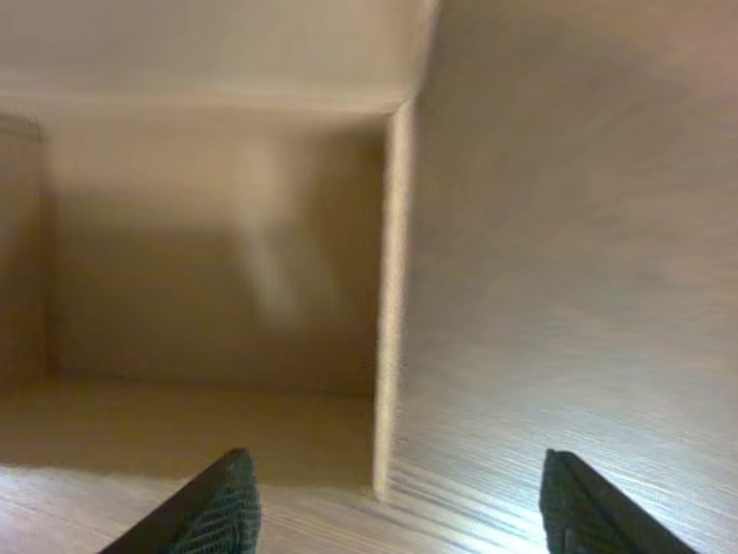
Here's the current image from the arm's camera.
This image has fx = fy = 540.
Estimate how far from the lens the surface at x=59, y=32 is. In millimeters, please. -> 217
I want to know how far the surface at x=643, y=245 is from the camera. In millimeters, please. -> 279
How far is the surface at x=648, y=217 away from the surface at x=276, y=275? In millimeters, please. -> 204
how far is the surface at x=599, y=415 from the surface at x=643, y=245 in real life
In millimeters, please. -> 97
Could you tell me how far apart the surface at x=38, y=140 and the surface at x=59, y=32 really are? In millimeters, please. -> 108
I want to know how far the surface at x=599, y=415 is from the camera. In millimeters, please. -> 290
